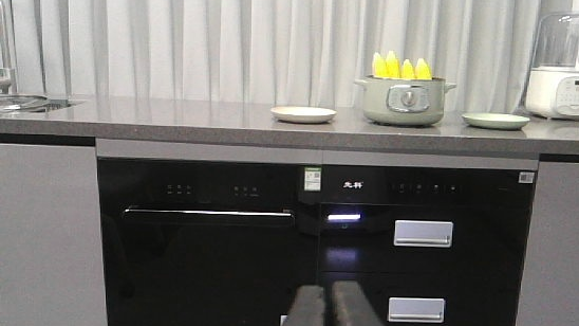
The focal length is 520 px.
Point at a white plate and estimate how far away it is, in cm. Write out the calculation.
Location: (292, 114)
Opposite edges: (271, 113), (333, 116)
Span in pixels = √((333 − 271)² + (116 − 113)²) = 62 px
Actual span ≈ 17.6 cm
Depth = focal length × actual span / span in pixels = 520 × 17.6 / 62 = 147.6 cm
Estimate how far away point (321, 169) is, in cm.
140.2
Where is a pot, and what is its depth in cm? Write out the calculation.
Location: (403, 102)
Opposite edges: (363, 100), (442, 101)
Span in pixels = √((442 − 363)² + (101 − 100)²) = 79 px
Actual span ≈ 22.8 cm
Depth = focal length × actual span / span in pixels = 520 × 22.8 / 79 = 150.1 cm
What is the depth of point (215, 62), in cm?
195.0
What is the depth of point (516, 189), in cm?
144.3
